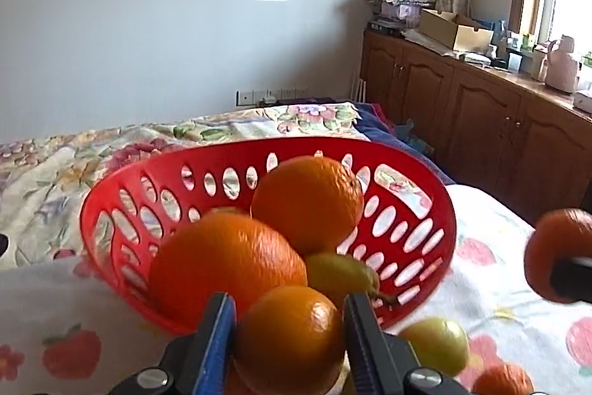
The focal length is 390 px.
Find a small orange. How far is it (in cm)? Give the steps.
Location: (311, 199)
Endpoints: (272, 170), (350, 232)
Span in pixels = sqrt((350 - 272)**2 + (232 - 170)**2) = 100 px
Real span ~ 7.3 cm
Depth = focal length * real span / span in pixels = 390 * 7.3 / 100 = 28.5 cm
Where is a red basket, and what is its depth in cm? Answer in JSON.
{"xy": [148, 199], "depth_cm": 29.1}
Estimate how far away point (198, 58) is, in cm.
189.3
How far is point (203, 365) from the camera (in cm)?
8.5
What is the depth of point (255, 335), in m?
0.105
